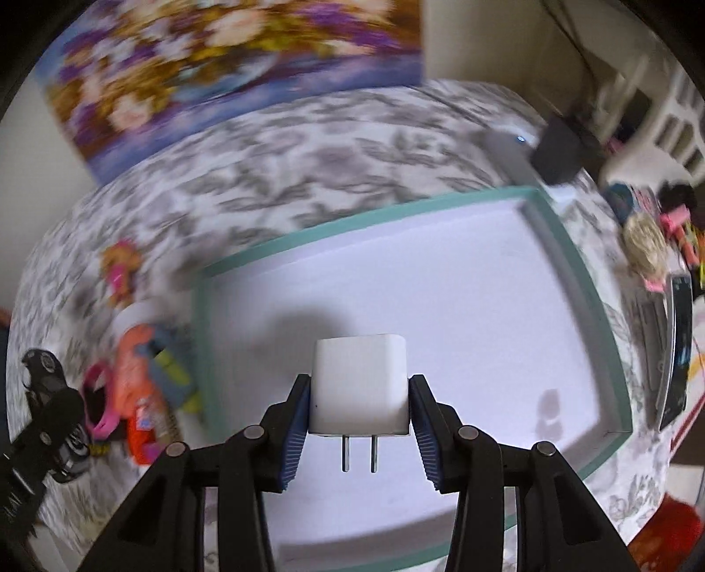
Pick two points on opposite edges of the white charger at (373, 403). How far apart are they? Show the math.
Actual span ≈ 3.9 cm
Endpoints: (309, 406), (409, 402)
Span in the image = √((409 - 309)² + (406 - 402)²) = 100 px
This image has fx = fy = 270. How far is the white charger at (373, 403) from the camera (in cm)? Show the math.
Distance = focal length × actual span / span in the image = 270 × 3.9 / 100 = 10.5 cm
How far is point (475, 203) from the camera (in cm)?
19.5
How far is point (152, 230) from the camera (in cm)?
23.4
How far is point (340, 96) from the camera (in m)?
0.29
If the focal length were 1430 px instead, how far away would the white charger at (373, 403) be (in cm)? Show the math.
Distance = focal length × actual span / span in the image = 1430 × 3.9 / 100 = 55.8 cm
